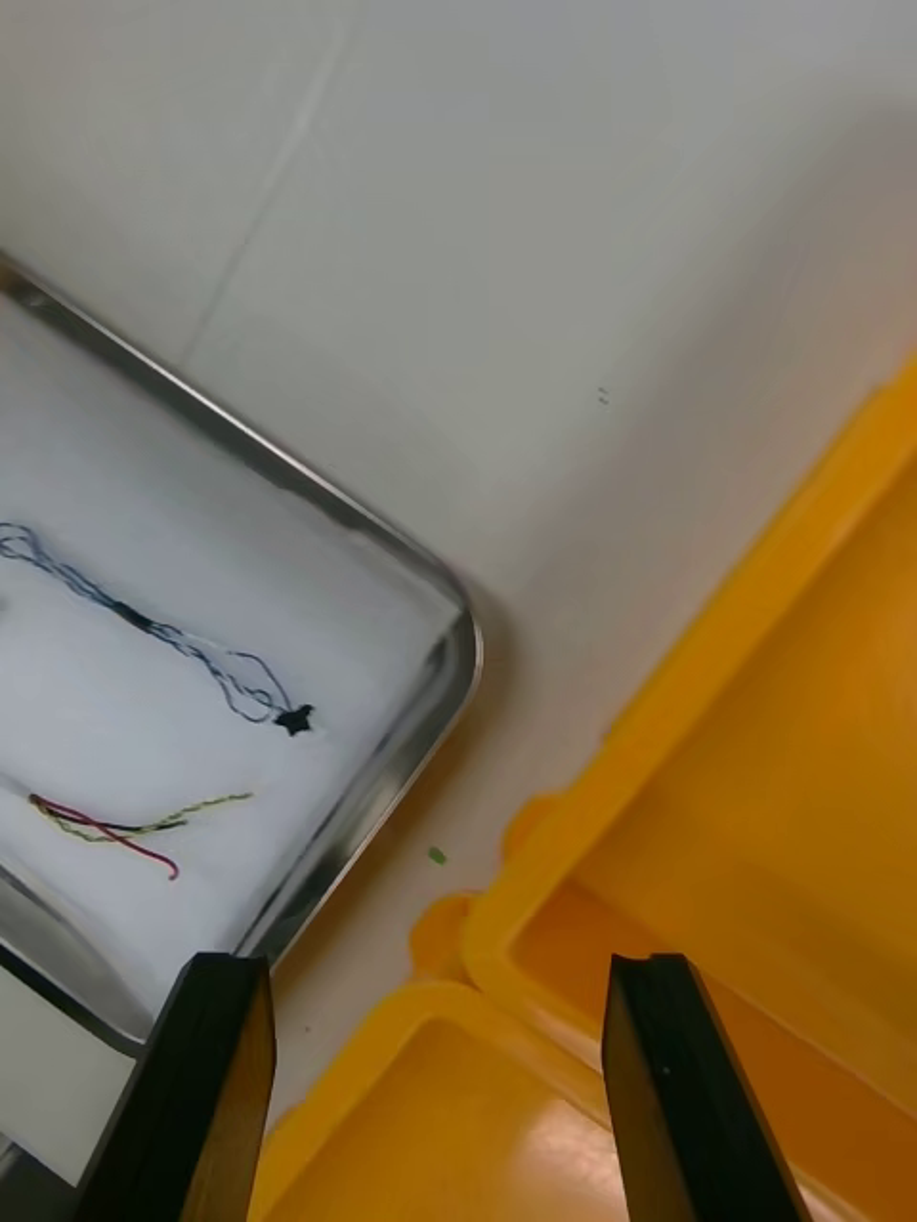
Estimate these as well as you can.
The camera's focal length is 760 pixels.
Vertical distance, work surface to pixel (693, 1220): 21.9 cm
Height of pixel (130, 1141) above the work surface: 22.2 cm
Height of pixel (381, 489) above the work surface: 0.0 cm
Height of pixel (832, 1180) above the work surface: 6.1 cm
